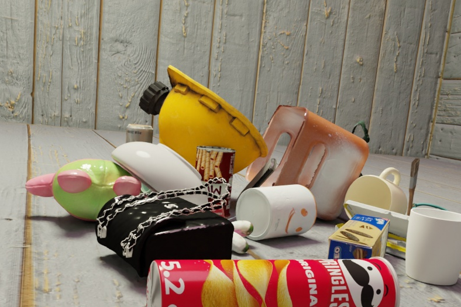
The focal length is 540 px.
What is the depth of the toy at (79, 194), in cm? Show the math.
Opposite edges: (26, 183), (146, 187)
True size ≈ 18.9 cm
Apparent size = √((146 − 26)² + (187 − 183)²) = 120 px
Depth = focal length × true size / apparent size = 540 × 18.9 / 120 = 85.0 cm
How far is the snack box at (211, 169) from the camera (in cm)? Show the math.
Opposite edges: (231, 149), (225, 215)
True size ≈ 11.8 cm
Apparent size = √((231 − 225)² + (215 − 149)²) = 66 px
Depth = focal length × true size / apparent size = 540 × 11.8 / 66 = 96.5 cm
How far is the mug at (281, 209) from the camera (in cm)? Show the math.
Opposite edges: (236, 216), (316, 205)
True size ≈ 12.8 cm
Apparent size = √((316 − 236)² + (216 − 205)²) = 81 px
Depth = focal length × true size / apparent size = 540 × 12.8 / 81 = 85.3 cm
